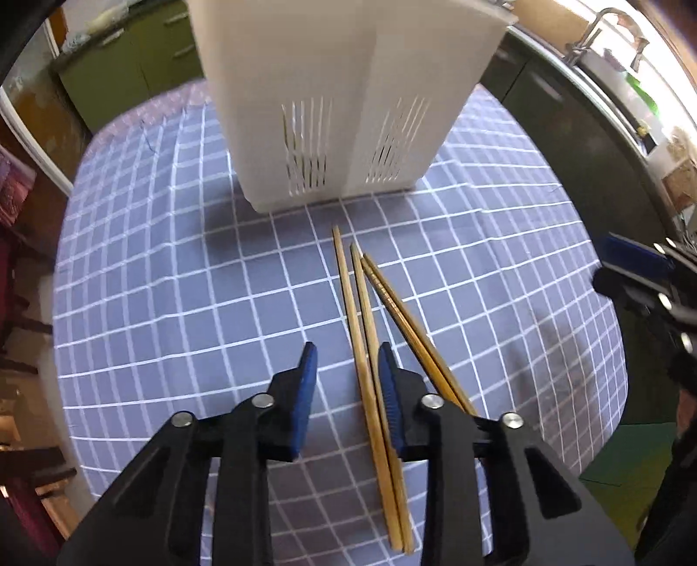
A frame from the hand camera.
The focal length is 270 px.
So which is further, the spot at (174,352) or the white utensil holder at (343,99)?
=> The spot at (174,352), I'd say.
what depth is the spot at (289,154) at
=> Somewhere near 13.4 cm.
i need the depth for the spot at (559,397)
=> It's 17.1 cm away.
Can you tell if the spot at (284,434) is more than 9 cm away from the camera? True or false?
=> False.
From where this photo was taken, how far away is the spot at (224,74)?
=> 7.3 cm from the camera.
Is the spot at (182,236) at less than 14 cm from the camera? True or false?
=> False.
